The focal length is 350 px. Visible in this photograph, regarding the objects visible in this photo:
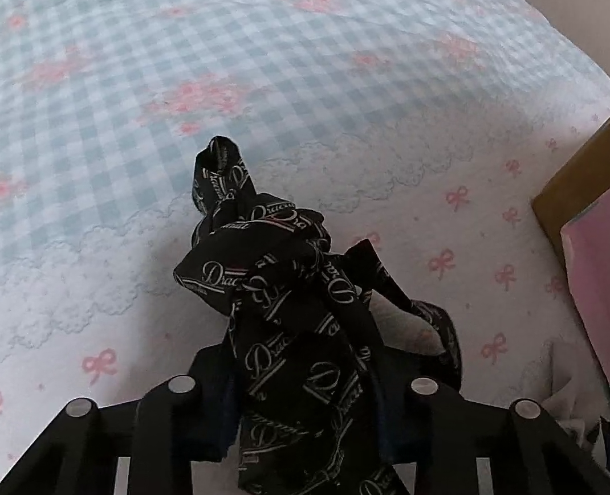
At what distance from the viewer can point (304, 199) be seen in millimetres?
159

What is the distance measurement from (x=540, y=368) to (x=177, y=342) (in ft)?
0.550

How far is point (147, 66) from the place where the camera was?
185mm

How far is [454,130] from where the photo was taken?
0.201m

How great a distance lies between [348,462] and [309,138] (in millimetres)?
150

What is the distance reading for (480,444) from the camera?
0.209 ft

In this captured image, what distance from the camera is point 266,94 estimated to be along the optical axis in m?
0.186

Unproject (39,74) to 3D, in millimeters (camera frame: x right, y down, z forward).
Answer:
(-187, -120, 170)

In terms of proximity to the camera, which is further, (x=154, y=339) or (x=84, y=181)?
(x=84, y=181)

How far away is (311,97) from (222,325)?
13.7 centimetres

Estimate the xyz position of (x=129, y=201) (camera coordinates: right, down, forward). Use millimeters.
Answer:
(-80, -21, 145)

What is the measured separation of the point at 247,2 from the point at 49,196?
20.4 centimetres

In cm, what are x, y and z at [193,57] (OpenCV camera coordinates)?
(-7.2, -12.1, 19.4)

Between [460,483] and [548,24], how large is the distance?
0.610m

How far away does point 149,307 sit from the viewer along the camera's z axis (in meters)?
0.126

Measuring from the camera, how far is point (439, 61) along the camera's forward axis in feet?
0.783

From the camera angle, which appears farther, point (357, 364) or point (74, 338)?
point (74, 338)

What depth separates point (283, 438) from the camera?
85mm

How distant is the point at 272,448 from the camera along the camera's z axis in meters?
0.085

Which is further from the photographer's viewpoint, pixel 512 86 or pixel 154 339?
pixel 512 86

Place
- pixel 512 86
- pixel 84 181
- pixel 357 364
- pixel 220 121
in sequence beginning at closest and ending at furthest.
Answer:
pixel 357 364
pixel 84 181
pixel 220 121
pixel 512 86

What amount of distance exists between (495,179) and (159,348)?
0.201m

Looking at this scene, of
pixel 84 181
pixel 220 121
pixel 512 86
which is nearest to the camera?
pixel 84 181
